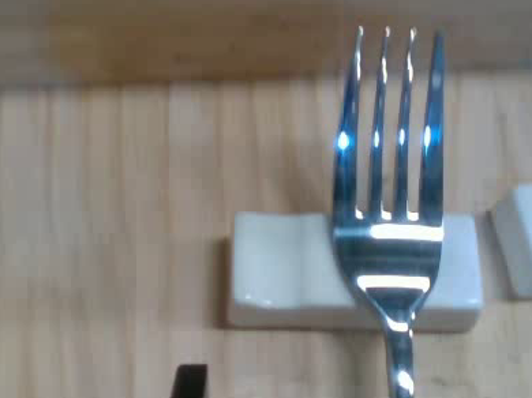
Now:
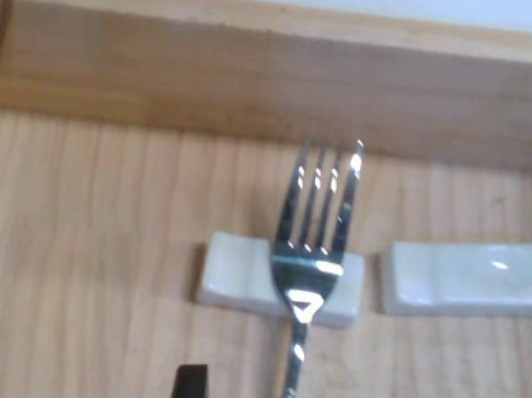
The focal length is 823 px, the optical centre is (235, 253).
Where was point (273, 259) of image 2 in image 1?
[335, 237]
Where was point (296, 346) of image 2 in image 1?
[399, 370]
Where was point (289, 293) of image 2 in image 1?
[372, 285]
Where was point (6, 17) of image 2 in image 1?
out of view
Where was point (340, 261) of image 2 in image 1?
[439, 222]
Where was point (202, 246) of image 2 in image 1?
[224, 241]
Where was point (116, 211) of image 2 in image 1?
[89, 212]
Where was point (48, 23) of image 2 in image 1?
out of view
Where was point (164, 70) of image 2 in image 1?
out of view
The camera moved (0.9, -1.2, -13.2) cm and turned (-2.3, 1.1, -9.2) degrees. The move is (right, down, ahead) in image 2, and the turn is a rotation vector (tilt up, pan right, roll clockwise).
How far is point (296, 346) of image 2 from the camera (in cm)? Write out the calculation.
In image 1: (399, 370)
Lens distortion: small
Corrected for the turn = (399, 370) rotated by (2.3, -1.1, 9.2) degrees = (364, 359)
Disparity in x = 364 − 296 = 68 px
Pixels from centre = 364 − 235 = 129 px
Depth = (focal length × move right − pixels from centre × move ahead) ÷ disparity = (823 × 0.9 − 129 × (-13.2)) ÷ 68 = (740.7 − (-1702.8)) ÷ 68 = 2443.5 ÷ 68 = 35.9 cm
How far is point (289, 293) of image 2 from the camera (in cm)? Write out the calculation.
In image 1: (372, 285)
Lens distortion: small
Corrected for the turn = (372, 285) rotated by (2.3, -1.1, 9.2) degrees = (352, 272)
Disparity in x = 352 − 289 = 63 px
Pixels from centre = 352 − 235 = 117 px
Depth = (focal length × move right − pixels from centre × move ahead) ÷ disparity = (823 × 0.9 − 117 × (-13.2)) ÷ 63 = (740.7 − (-1544.4)) ÷ 63 = 2285.1 ÷ 63 = 36.3 cm
